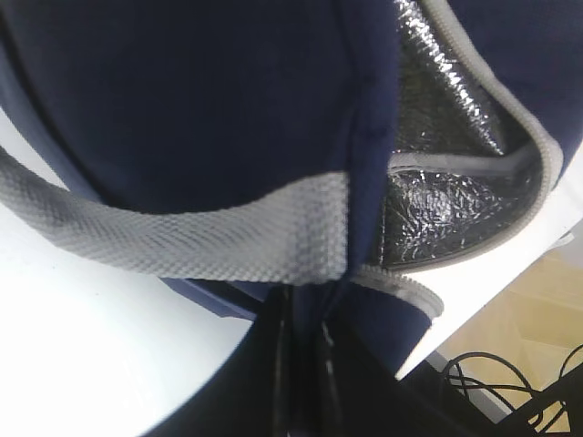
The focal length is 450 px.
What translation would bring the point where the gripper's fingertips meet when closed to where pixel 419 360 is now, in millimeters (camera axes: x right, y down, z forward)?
(94, 88, 221)

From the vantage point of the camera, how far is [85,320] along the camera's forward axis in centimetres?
24.1

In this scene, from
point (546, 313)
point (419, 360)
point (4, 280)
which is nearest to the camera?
point (4, 280)

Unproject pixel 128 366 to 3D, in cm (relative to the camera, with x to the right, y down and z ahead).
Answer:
(-9.1, 9.1, 25.1)

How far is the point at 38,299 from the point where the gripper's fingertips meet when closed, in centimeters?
17.4

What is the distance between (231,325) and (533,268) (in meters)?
1.440

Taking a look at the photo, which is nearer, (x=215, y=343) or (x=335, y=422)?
(x=335, y=422)

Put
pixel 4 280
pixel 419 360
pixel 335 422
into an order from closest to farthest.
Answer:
pixel 335 422 → pixel 4 280 → pixel 419 360

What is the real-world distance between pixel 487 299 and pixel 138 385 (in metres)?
0.269

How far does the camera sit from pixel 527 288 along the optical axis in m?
1.449

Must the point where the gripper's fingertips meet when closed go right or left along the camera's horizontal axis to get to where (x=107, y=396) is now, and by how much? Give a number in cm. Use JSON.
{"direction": "left", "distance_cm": 10.3}

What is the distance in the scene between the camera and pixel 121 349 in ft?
0.818

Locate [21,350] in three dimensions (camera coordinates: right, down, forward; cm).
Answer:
(-13.7, 7.4, 22.9)

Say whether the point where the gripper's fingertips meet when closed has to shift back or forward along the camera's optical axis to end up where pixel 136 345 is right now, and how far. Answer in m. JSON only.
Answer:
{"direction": "forward", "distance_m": 0.132}

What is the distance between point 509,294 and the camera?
141.9 cm

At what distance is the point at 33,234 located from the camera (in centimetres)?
23.1

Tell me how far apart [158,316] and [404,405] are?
0.701 feet

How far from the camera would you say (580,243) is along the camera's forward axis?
1315 mm

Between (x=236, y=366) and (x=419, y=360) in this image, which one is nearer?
(x=236, y=366)

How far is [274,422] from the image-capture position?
0.208 feet

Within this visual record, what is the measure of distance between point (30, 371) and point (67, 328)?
0.088 ft

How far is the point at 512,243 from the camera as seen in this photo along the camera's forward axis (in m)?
0.376

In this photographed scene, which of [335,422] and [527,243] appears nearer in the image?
[335,422]

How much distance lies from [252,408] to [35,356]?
21.3cm

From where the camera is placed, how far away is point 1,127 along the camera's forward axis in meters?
0.223

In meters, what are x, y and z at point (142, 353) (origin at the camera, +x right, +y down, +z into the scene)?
(-0.084, 0.085, 0.254)

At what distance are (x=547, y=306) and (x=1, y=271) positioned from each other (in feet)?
5.340
